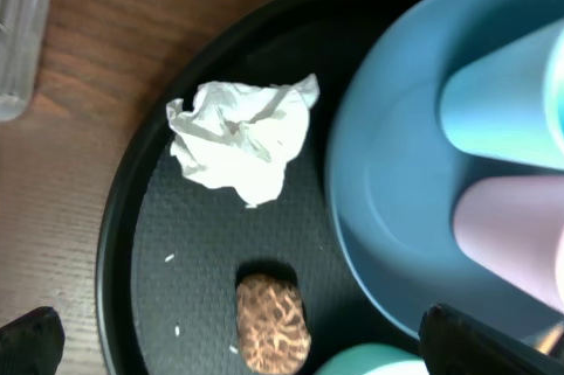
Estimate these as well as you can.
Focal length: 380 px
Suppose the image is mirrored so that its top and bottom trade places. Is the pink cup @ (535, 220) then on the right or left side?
right

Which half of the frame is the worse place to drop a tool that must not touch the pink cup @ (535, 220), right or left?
right

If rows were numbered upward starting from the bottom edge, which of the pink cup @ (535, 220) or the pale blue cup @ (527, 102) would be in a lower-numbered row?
the pink cup

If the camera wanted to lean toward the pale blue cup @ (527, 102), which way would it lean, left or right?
right

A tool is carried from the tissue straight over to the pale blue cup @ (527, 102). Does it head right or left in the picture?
right

